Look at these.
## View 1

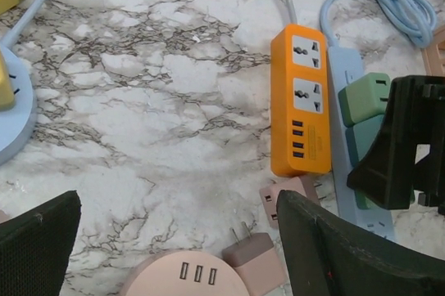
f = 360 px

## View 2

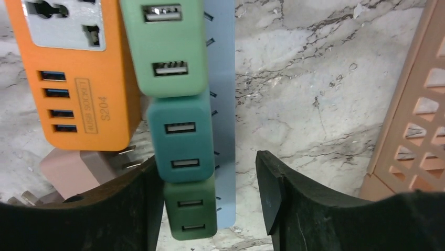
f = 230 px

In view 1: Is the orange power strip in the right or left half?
Right.
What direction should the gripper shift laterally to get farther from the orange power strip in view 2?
Right.
